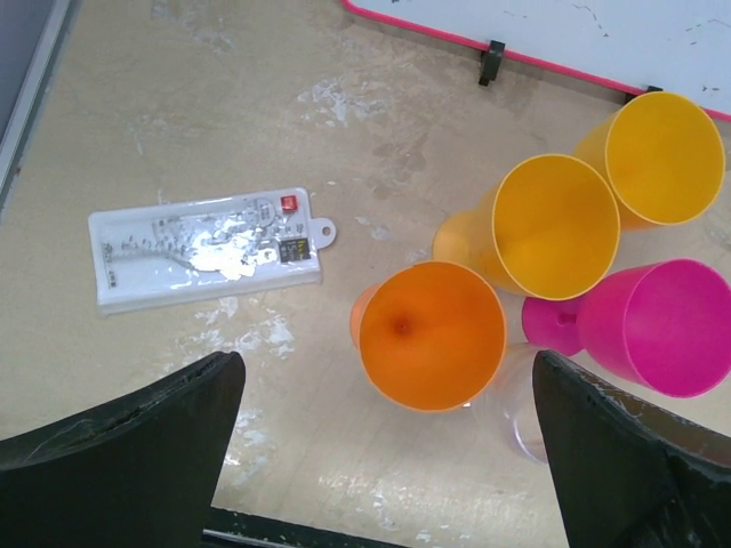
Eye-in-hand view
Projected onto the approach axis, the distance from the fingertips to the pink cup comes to 140 mm.
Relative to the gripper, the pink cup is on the right.
